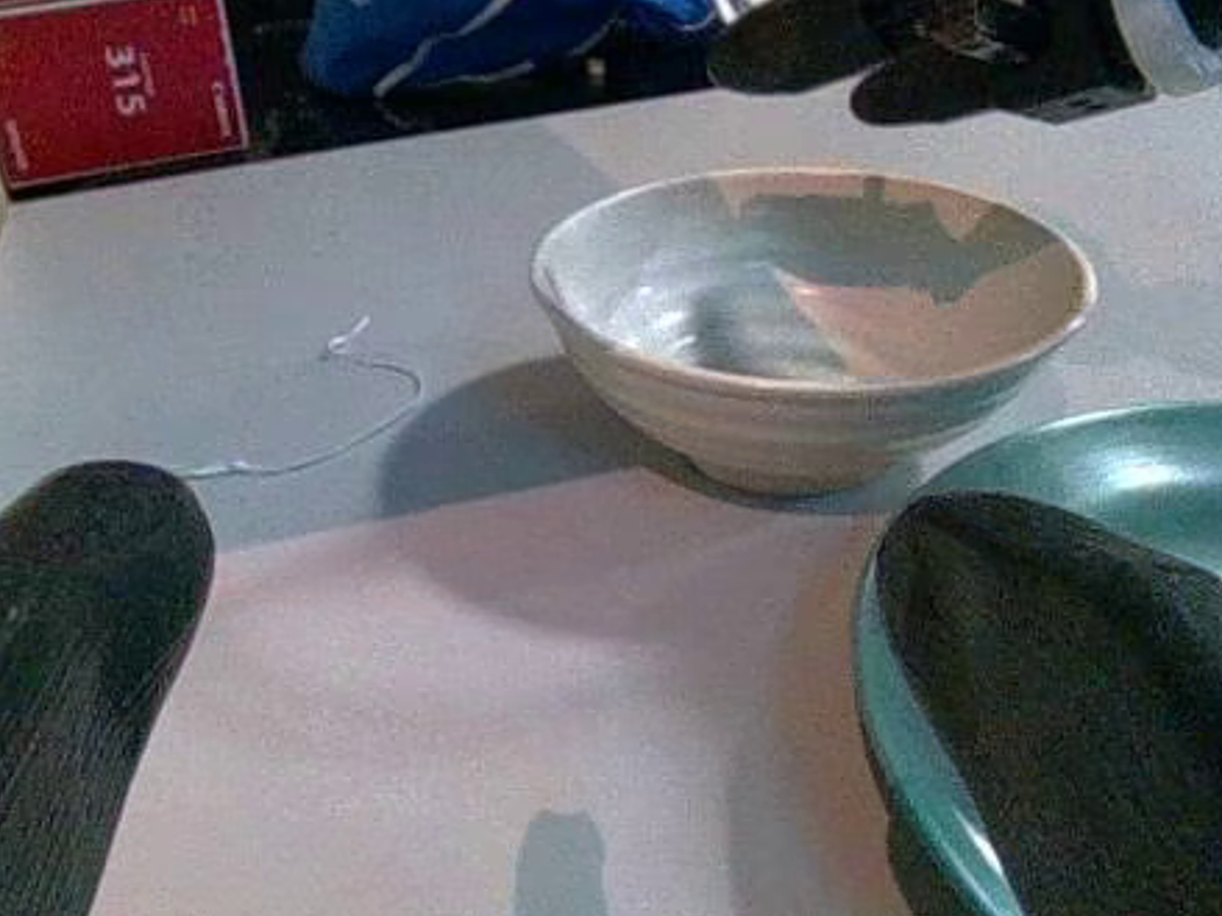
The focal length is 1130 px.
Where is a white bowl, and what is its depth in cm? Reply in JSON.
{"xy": [794, 324], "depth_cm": 39.3}
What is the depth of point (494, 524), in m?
0.342
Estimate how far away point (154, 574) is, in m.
0.086
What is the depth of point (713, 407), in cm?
29.2
